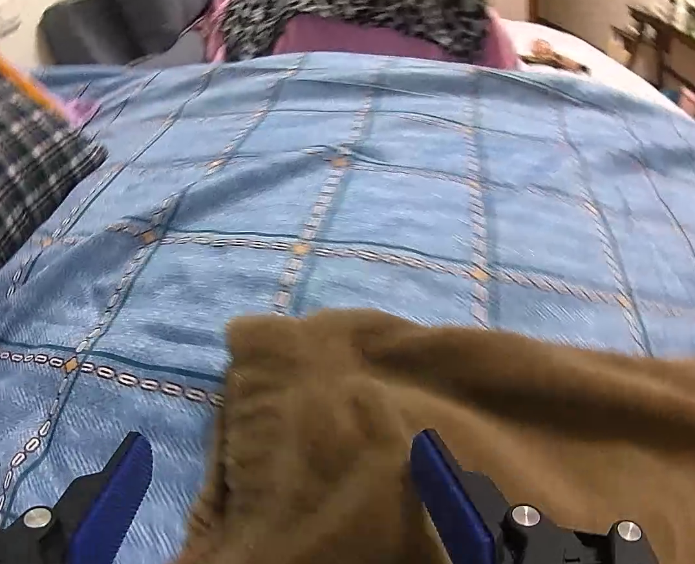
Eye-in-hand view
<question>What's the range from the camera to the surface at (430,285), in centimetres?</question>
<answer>~27.4cm.</answer>
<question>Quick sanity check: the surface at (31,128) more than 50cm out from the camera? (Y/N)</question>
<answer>N.</answer>
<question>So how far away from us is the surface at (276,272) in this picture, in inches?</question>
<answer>~10.9in.</answer>
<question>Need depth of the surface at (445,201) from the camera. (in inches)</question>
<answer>~13.5in.</answer>
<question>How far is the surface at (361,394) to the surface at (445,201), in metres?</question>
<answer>~0.231m.</answer>
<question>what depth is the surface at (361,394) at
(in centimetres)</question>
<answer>~16.2cm.</answer>
